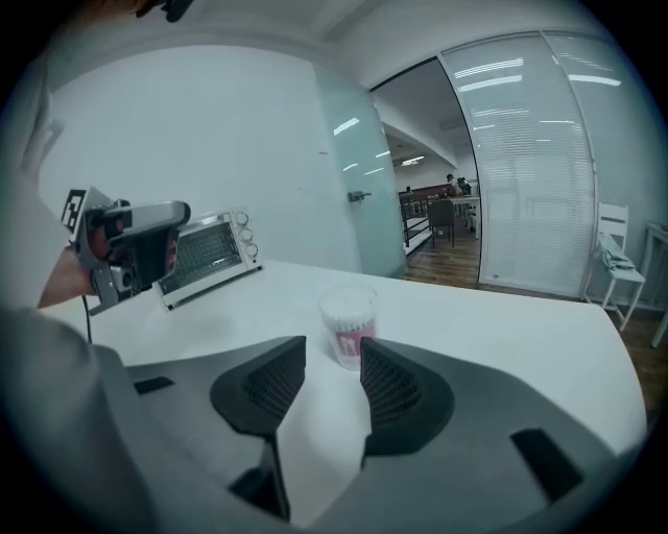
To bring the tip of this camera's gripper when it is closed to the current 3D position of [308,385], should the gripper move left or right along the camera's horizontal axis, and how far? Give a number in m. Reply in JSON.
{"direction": "left", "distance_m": 0.022}

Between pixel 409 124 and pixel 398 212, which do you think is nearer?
pixel 398 212

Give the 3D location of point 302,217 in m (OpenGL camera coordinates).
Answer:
(-0.217, 0.315, -1.080)

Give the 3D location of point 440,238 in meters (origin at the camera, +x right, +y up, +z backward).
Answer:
(2.203, 0.483, -2.831)

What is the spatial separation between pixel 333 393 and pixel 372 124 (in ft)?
6.596

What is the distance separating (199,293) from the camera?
49.3 centimetres

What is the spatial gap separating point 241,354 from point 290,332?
196mm

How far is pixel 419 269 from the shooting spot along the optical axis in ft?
6.302

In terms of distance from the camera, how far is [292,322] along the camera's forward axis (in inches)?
10.77

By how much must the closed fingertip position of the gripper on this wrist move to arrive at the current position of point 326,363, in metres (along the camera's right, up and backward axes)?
(-0.002, -0.078, -0.076)

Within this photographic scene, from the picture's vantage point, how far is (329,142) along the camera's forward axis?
1.149m

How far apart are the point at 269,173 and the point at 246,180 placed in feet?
0.522

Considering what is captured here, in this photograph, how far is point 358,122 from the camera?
1182mm

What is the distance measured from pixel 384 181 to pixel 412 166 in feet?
11.015

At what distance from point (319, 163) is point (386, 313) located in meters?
1.243

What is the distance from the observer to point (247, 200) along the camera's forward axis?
33.06 inches

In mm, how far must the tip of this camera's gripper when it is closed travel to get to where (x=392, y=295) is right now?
215

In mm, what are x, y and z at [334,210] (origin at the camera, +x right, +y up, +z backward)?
(13, 426, -1257)

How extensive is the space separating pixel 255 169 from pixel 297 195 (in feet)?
1.086

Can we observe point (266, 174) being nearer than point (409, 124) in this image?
Yes

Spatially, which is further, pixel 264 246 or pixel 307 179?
pixel 307 179

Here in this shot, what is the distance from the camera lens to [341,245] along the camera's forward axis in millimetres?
1345

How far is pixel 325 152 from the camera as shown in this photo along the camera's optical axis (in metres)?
1.137

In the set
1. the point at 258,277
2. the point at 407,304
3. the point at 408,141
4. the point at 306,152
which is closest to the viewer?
the point at 407,304

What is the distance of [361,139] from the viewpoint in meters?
1.219

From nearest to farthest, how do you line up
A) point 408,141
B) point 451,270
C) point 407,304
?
point 407,304 < point 451,270 < point 408,141

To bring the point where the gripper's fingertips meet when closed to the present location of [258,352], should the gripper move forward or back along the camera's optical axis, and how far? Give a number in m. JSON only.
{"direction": "back", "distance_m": 0.033}
